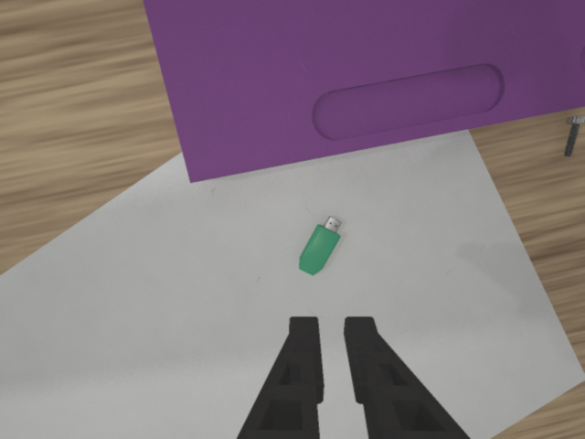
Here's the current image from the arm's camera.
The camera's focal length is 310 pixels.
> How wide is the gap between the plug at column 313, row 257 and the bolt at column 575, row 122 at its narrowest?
approx. 13.3 cm
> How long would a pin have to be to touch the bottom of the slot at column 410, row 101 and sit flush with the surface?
approx. 0.4 cm
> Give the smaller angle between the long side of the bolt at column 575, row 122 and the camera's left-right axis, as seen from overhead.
approx. 83 deg
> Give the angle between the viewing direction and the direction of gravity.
approx. 13 deg
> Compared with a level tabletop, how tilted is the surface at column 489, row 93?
approx. 0 deg
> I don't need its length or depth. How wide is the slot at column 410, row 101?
approx. 2.2 cm
